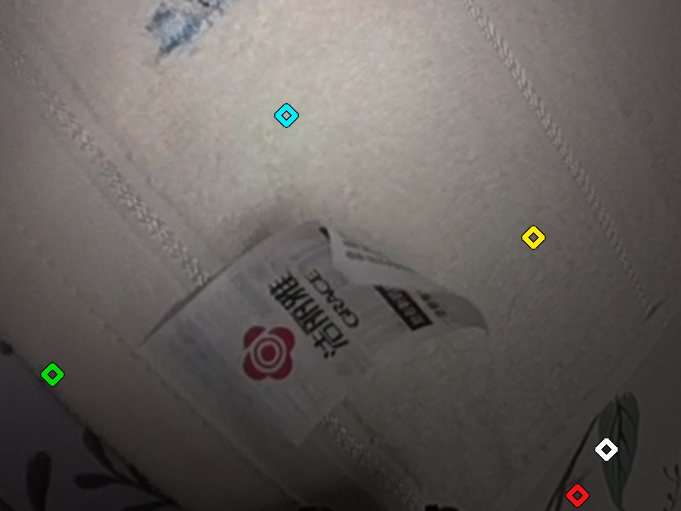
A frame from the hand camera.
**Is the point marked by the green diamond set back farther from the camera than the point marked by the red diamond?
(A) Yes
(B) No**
B

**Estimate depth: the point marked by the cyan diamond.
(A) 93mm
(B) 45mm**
A

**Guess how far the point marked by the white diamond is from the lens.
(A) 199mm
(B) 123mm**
B

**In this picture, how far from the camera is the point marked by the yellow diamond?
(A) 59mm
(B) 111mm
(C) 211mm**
B

